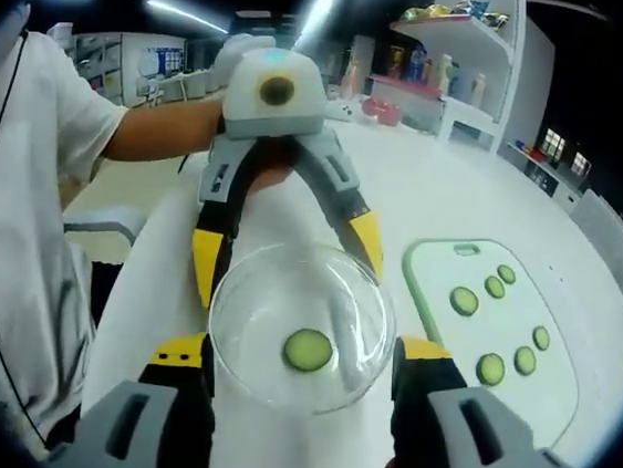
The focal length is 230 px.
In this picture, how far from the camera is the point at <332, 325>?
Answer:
15.1 centimetres
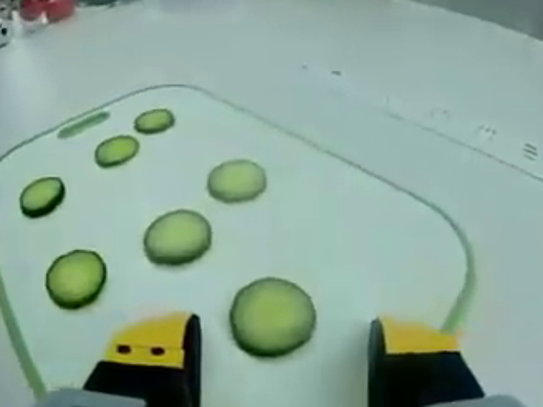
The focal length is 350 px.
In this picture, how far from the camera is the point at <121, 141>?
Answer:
22.1 centimetres
